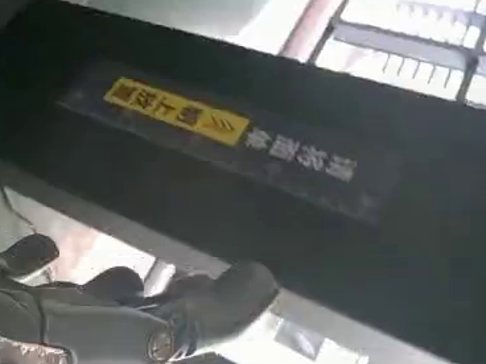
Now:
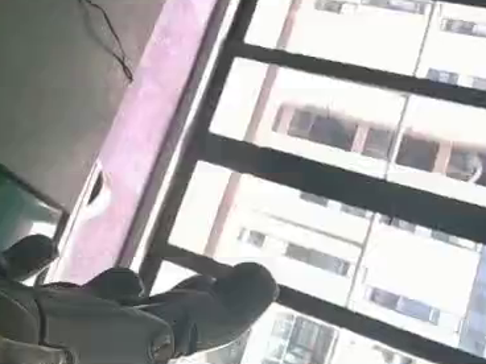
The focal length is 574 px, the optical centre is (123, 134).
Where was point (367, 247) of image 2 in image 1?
out of view
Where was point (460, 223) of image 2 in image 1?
out of view
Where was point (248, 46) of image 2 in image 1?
hidden
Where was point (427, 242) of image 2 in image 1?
out of view
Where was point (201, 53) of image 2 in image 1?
hidden
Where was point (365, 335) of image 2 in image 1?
out of view
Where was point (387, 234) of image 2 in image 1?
out of view
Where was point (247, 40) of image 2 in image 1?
hidden
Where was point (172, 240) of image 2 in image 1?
out of view
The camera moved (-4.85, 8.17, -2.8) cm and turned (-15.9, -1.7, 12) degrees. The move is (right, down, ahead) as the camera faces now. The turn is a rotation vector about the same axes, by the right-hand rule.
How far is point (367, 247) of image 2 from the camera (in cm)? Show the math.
Match in image 1: out of view, so can't triangulate
Depth by eye ≈ 256.3 cm
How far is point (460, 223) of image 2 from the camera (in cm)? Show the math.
Match in image 1: out of view, so can't triangulate
Depth by eye ≈ 245.6 cm
